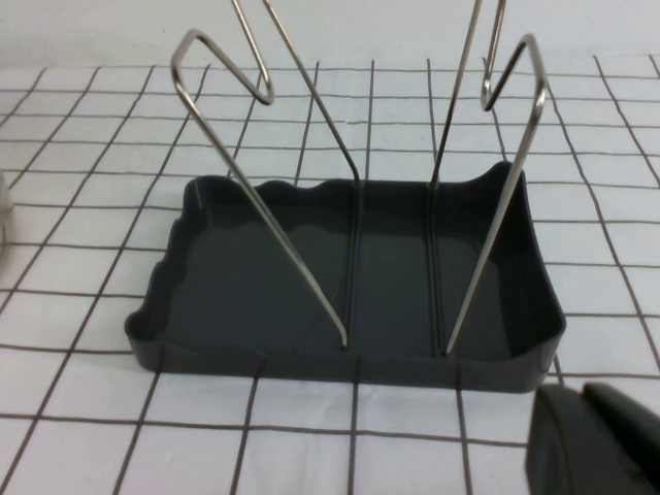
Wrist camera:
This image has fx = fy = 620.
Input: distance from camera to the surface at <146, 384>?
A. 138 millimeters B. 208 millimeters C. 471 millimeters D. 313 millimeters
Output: D
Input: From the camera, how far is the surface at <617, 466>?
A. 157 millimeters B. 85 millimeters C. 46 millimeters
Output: B
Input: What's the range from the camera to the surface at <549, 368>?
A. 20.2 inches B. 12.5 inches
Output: B
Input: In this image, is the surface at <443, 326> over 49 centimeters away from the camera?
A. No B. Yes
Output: A
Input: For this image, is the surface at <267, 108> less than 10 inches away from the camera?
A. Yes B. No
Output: B
